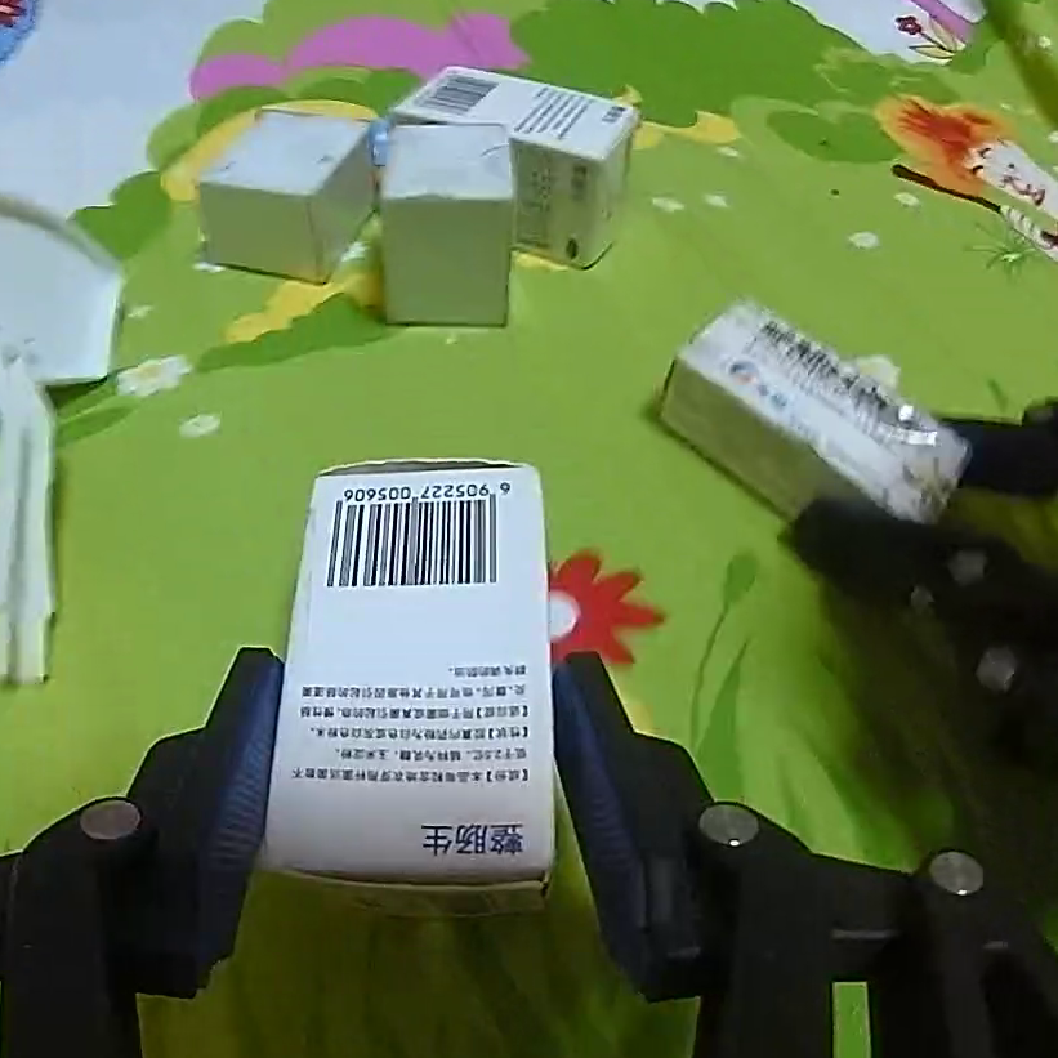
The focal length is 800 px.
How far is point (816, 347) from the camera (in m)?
0.176
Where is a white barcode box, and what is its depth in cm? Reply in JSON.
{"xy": [422, 668], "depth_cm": 10.9}
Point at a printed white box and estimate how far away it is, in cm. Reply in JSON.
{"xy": [557, 159], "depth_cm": 21.0}
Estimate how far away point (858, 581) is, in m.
0.154
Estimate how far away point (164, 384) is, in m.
0.210
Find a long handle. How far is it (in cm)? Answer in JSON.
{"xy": [16, 346], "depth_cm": 18.5}
